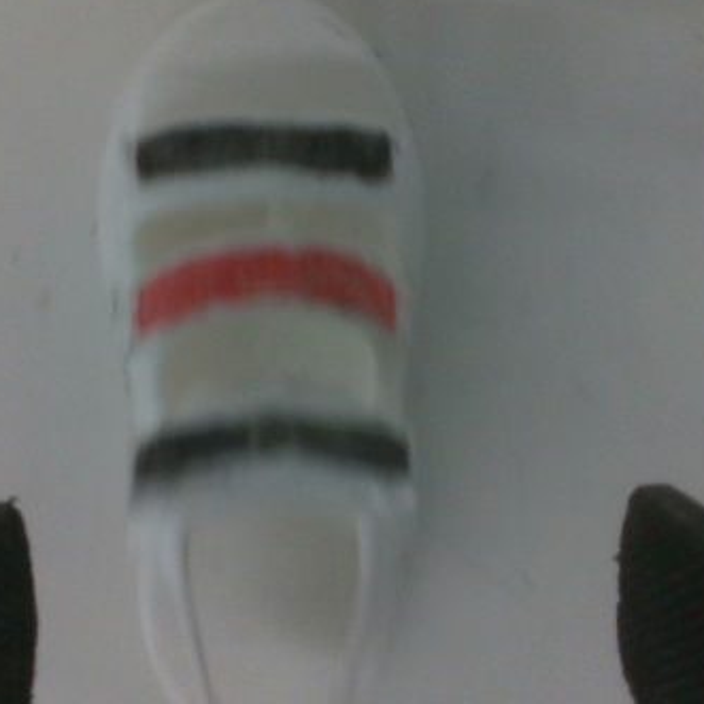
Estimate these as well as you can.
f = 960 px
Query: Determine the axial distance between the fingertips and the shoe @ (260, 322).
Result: 1.5 inches in the pointing direction.
